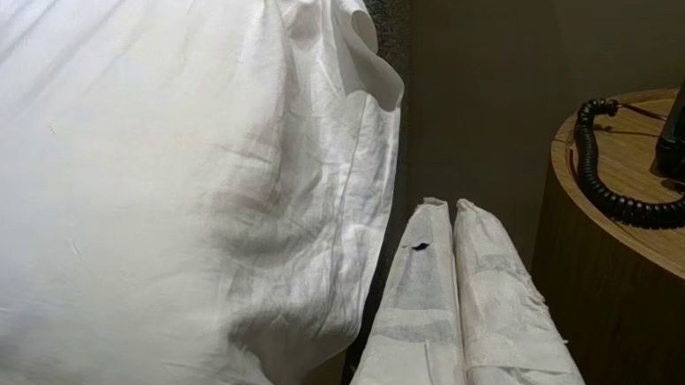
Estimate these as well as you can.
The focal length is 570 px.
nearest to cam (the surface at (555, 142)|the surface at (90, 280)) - The surface at (90, 280).
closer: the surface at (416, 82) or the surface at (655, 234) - The surface at (655, 234).
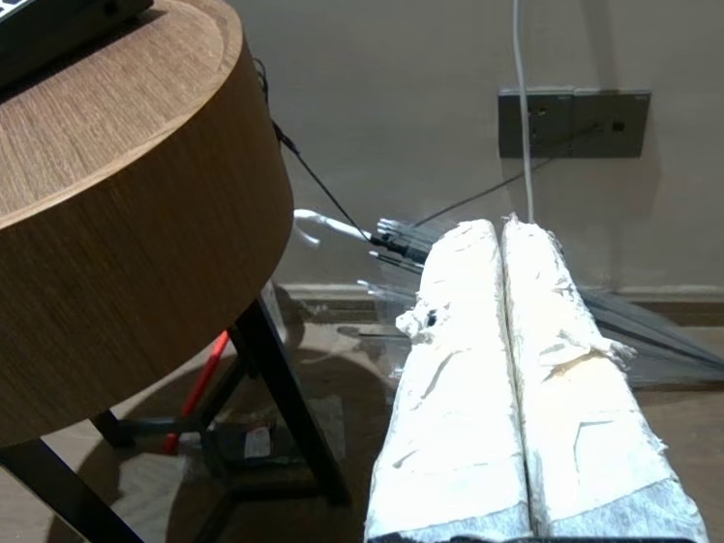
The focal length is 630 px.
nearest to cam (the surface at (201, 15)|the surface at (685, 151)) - The surface at (201, 15).
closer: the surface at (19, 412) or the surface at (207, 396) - The surface at (19, 412).
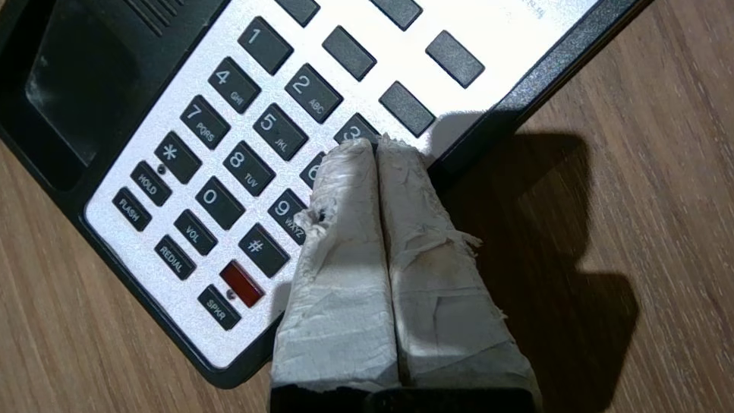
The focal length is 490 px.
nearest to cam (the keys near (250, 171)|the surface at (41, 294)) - The keys near (250, 171).
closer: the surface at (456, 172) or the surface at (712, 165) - The surface at (456, 172).
